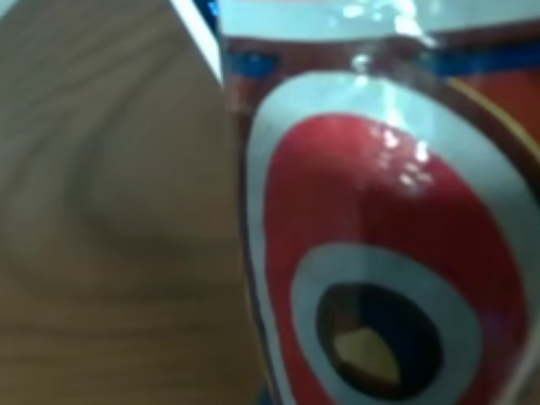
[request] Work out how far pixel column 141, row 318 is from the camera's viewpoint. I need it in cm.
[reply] The camera is 27.5 cm from pixel column 141, row 318.
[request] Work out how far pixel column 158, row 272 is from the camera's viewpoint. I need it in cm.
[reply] The camera is 26.5 cm from pixel column 158, row 272.
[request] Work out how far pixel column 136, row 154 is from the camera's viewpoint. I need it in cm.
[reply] The camera is 26.8 cm from pixel column 136, row 154.
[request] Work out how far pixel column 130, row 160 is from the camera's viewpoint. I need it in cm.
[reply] The camera is 27.2 cm from pixel column 130, row 160.
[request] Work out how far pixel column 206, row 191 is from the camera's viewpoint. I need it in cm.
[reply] The camera is 24.2 cm from pixel column 206, row 191.
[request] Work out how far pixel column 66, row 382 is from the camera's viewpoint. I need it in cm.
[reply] The camera is 31.9 cm from pixel column 66, row 382.
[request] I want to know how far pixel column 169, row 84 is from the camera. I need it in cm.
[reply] 25.1 cm.
